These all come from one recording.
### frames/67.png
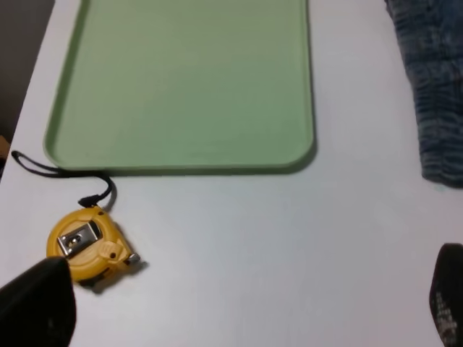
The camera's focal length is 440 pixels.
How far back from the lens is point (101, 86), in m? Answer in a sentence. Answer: Looking through the camera, point (101, 86) is about 0.477 meters away.
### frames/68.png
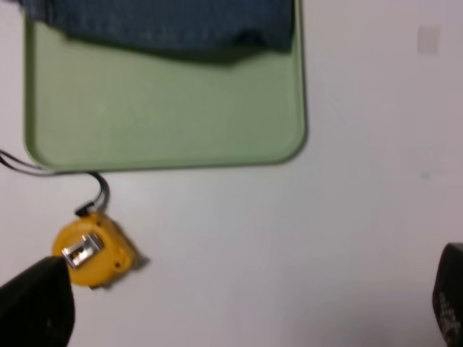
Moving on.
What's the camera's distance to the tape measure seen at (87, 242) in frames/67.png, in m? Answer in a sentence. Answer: The image puts the tape measure seen at (87, 242) in frames/67.png at a depth of 0.370 meters.
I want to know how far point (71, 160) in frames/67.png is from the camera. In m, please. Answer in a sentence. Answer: Along the camera's viewing axis, point (71, 160) in frames/67.png is 0.432 meters out.
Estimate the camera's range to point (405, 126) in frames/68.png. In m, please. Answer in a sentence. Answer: Relative to the camera, point (405, 126) in frames/68.png sits at a depth of 0.417 meters.
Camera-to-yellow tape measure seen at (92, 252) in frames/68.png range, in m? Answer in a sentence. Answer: The z-distance from the camera to the yellow tape measure seen at (92, 252) in frames/68.png is 0.390 meters.
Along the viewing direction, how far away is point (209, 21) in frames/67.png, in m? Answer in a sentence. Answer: Point (209, 21) in frames/67.png is at a depth of 0.518 meters.
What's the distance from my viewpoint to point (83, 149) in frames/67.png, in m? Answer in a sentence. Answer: Along the camera's viewing axis, point (83, 149) in frames/67.png is 0.438 meters out.
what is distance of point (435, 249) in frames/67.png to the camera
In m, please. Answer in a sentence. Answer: Seen from the camera, point (435, 249) in frames/67.png lies at a depth of 0.372 meters.
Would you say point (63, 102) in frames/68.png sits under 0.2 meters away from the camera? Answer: no
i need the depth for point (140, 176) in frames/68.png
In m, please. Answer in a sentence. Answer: Point (140, 176) in frames/68.png has a depth from the camera of 0.420 meters.
